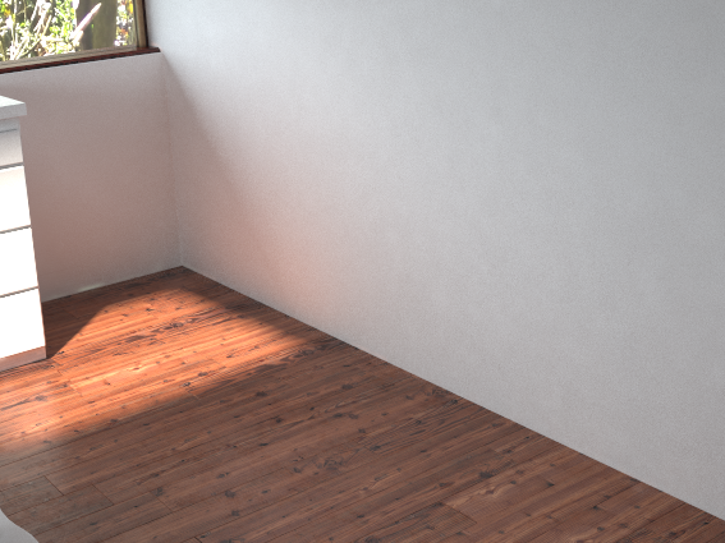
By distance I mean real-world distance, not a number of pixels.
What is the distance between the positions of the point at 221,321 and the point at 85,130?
0.95 m

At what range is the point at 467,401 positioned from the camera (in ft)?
11.0

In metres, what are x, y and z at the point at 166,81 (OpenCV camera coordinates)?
(-0.79, -0.77, 4.46)

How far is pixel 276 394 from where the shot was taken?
347cm

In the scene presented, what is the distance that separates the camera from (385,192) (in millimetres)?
3438

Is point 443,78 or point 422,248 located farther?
point 422,248

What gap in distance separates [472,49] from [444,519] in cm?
120

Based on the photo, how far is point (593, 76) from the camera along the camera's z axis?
2646 mm

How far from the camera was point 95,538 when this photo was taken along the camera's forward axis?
9.06ft

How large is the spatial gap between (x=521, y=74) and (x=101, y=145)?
210 centimetres

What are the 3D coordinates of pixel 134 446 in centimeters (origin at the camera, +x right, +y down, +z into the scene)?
(-63, 48, 320)

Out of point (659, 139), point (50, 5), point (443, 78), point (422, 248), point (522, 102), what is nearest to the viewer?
point (659, 139)

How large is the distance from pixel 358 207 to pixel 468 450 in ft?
2.93

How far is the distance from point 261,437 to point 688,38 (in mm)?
1603

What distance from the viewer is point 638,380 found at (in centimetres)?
279

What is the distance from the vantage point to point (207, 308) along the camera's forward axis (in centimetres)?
421

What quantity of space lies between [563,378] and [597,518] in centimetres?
41

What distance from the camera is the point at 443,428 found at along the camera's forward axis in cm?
320

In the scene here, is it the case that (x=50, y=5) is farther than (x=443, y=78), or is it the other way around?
(x=50, y=5)

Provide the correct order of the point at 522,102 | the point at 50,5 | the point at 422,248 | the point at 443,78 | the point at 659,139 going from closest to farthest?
the point at 659,139 → the point at 522,102 → the point at 443,78 → the point at 422,248 → the point at 50,5

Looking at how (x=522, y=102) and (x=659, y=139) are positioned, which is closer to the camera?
(x=659, y=139)

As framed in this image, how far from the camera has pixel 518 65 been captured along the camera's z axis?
284 cm

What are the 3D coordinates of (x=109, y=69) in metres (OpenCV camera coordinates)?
(-0.99, -0.79, 4.31)
